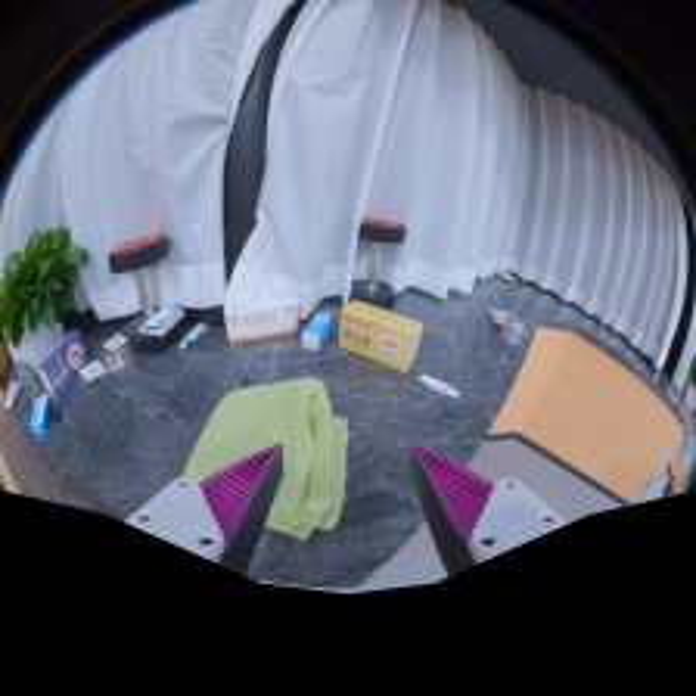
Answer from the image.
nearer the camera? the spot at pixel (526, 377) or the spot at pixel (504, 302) The spot at pixel (504, 302)
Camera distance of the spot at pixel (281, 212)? Roughly 53.7 cm
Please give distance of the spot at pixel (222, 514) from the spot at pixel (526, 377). Roughly 161.1 cm
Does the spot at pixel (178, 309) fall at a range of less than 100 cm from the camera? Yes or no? Yes
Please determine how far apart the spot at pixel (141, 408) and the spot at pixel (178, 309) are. Roughly 27.8 cm
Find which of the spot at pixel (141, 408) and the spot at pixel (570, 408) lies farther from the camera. The spot at pixel (570, 408)
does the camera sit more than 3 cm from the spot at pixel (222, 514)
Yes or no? Yes
